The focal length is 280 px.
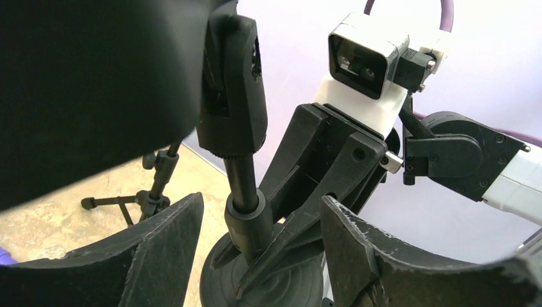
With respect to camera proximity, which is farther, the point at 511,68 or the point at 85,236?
the point at 511,68

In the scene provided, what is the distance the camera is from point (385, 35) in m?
0.158

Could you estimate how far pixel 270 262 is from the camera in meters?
0.168

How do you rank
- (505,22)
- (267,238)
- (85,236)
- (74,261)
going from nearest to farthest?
(74,261)
(267,238)
(85,236)
(505,22)

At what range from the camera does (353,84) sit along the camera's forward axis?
7.28 inches

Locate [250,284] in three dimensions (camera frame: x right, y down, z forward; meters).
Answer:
(-0.015, 0.080, 0.168)

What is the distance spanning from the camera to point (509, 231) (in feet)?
1.686

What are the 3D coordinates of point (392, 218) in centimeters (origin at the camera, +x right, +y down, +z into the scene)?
(25.2, 13.6, 58.6)

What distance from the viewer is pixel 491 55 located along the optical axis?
17.73 inches

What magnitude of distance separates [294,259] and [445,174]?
0.140 metres

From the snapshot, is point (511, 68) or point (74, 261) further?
point (511, 68)

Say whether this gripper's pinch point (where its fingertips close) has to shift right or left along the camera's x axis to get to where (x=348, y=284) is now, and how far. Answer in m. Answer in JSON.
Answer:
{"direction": "right", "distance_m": 0.032}

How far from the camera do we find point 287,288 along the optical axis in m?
0.224

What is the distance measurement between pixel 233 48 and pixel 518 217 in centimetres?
65.0

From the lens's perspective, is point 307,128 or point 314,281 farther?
point 314,281

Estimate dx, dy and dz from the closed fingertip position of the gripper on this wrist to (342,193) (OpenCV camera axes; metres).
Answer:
(0.049, -0.001, 0.022)

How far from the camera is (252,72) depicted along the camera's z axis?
0.074 meters

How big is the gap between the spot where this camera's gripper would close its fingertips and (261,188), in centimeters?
3.8

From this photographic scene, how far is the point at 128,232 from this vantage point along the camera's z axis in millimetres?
91

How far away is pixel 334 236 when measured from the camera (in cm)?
11.3

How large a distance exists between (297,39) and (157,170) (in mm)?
388

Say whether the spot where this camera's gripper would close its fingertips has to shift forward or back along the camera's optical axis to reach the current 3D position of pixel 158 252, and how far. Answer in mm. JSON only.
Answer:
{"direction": "back", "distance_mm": 57}

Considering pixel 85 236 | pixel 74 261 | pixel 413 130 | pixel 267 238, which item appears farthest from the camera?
pixel 85 236

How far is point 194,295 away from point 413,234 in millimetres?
456

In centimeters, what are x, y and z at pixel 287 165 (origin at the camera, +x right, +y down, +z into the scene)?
(0.9, 0.8, 18.6)

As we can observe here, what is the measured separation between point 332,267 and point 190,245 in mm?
64

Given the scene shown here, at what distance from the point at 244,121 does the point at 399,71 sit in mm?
126
